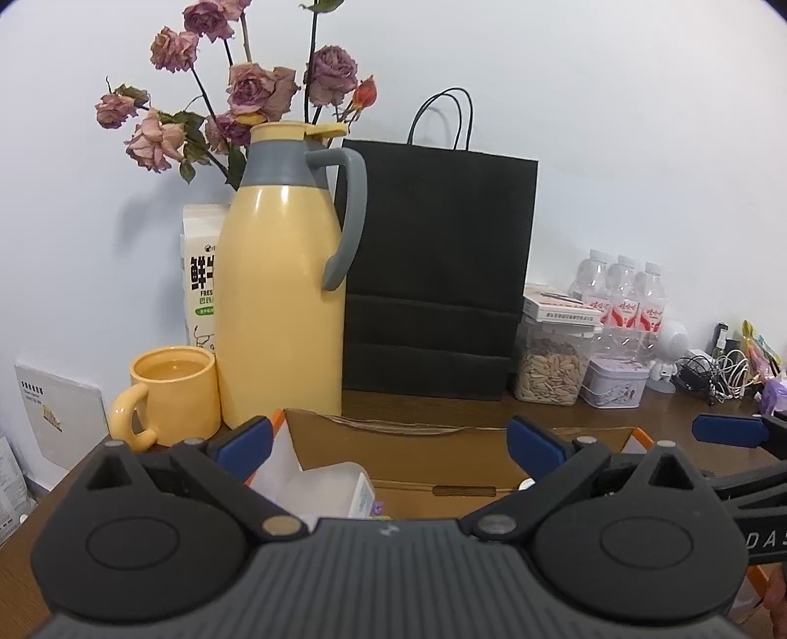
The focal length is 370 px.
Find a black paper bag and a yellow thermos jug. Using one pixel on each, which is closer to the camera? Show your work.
Black paper bag: pixel (433, 275), depth ≈ 45.8 cm
Yellow thermos jug: pixel (280, 290), depth ≈ 31.3 cm
Depths: 31.3 < 45.8
Answer: yellow thermos jug
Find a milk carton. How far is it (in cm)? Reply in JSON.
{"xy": [198, 280], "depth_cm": 38.9}
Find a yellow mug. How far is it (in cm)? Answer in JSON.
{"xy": [169, 393], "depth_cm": 29.5}
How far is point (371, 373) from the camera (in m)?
0.486
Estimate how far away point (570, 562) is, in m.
0.045
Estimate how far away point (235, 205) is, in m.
0.311
